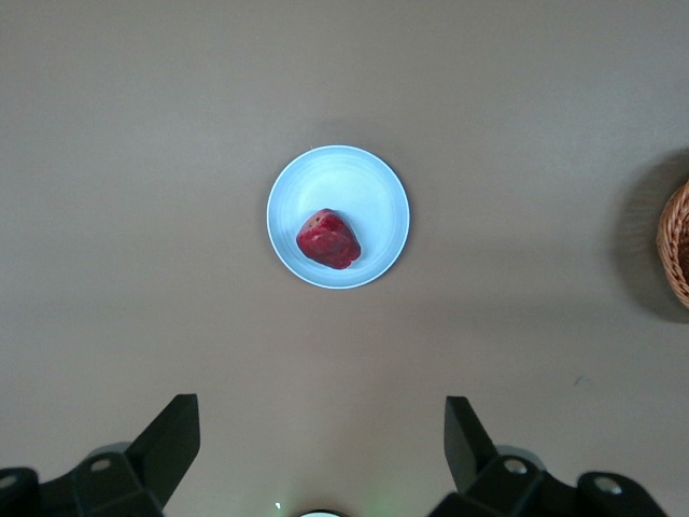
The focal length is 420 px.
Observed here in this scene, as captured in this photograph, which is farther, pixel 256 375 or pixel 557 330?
pixel 256 375

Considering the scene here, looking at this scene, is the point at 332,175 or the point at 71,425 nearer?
the point at 332,175

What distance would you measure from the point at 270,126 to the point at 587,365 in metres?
0.579

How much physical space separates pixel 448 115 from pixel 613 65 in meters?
0.220

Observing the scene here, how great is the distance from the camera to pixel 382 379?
643 mm

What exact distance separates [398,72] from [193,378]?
0.552 meters

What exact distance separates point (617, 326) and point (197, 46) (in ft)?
2.356

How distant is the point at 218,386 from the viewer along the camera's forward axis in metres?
0.663

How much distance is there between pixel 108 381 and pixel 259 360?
25.8cm

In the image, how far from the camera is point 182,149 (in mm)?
599

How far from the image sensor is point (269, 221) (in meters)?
0.584

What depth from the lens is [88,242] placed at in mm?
634

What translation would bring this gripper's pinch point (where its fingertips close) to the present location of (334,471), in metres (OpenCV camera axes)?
(-0.012, 0.277, 0.513)

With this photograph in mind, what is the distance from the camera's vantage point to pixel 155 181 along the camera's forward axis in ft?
2.003

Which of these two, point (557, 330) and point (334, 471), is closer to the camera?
point (557, 330)

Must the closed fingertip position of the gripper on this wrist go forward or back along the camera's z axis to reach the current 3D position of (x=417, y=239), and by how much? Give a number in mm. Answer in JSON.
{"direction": "forward", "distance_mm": 436}

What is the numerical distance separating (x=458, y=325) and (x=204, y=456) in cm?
46.7

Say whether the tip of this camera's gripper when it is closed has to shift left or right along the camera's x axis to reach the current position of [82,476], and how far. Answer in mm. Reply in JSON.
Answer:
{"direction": "left", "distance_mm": 54}

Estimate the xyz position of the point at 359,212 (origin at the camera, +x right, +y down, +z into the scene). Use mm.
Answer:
(16, -72, 594)

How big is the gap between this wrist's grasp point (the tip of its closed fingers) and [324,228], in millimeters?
388

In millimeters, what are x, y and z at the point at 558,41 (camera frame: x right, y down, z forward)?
(276, -290, 542)

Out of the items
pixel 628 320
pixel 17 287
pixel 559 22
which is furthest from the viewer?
pixel 17 287

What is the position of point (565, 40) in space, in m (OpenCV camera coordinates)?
(0.285, -0.291, 0.541)

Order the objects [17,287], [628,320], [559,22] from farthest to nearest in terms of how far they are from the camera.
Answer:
[17,287], [628,320], [559,22]

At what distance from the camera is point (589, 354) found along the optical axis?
24.14 inches

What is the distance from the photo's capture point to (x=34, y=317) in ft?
2.173

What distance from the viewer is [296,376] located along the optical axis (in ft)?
2.136
